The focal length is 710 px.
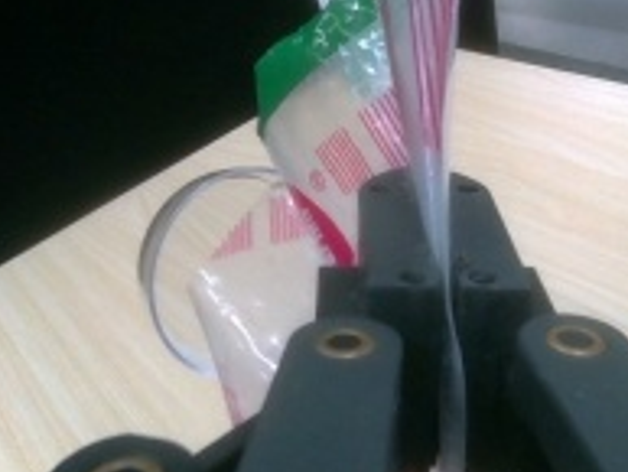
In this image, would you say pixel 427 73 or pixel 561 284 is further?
pixel 561 284

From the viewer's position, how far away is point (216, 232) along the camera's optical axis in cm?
54.5

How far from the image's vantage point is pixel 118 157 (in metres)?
1.257

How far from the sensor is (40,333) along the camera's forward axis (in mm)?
507

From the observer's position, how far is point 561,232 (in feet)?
1.458

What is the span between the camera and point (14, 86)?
112.9 centimetres

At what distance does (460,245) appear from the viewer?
3.55 inches

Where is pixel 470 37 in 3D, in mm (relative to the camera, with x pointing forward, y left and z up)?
(1446, -331, 418)

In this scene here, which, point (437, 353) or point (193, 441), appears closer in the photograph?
point (437, 353)

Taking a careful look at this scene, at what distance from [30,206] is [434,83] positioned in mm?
1218

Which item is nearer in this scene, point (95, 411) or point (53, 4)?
point (95, 411)

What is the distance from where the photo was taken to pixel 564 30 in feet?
6.518

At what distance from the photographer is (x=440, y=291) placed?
3.27 inches

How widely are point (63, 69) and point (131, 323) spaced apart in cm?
80.1

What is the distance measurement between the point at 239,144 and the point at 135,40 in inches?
25.81

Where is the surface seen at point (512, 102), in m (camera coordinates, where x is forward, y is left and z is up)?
(0.578, -0.167, 0.112)

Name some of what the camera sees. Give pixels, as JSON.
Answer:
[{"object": "film", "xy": [424, 89]}]
